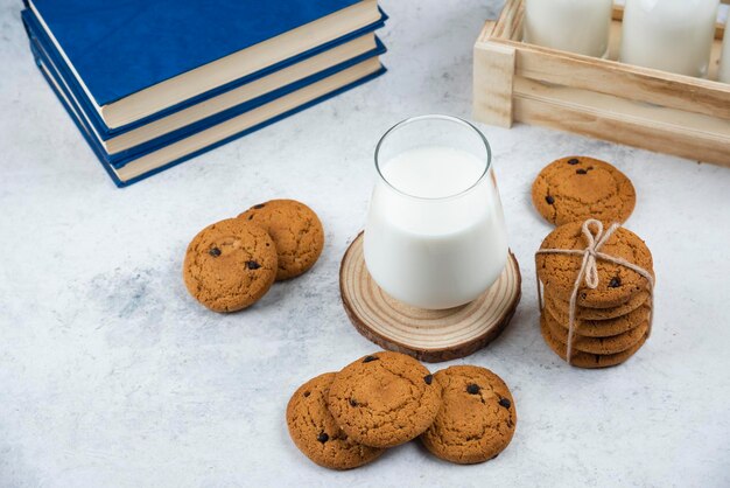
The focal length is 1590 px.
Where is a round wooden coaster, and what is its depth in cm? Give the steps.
Location: (421, 321)
Opposite edges: (342, 300), (507, 323)
Apparent size = sqrt((507 - 342)^2 + (323 - 300)^2) = 167 px
Real size: about 10.0 cm
Distance from the camera = focal length * real size / apparent size = 1590 * 10.0 / 167 = 95.2 cm
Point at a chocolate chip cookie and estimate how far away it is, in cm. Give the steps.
Location: (608, 271)
Opposite edges: (537, 262), (652, 272)
Apparent size = sqrt((652 - 537)^2 + (272 - 262)^2) = 115 px
Real size: about 6.5 cm
Distance from the camera = focal length * real size / apparent size = 1590 * 6.5 / 115 = 89.9 cm
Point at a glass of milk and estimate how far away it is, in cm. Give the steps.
Location: (434, 214)
Opposite edges: (432, 116), (436, 307)
Apparent size = sqrt((436 - 432)^2 + (307 - 116)^2) = 191 px
Real size: about 10.9 cm
Distance from the camera = focal length * real size / apparent size = 1590 * 10.9 / 191 = 90.7 cm
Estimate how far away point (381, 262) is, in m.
0.92
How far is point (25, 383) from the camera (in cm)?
96.1
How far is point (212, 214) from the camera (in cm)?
104.8
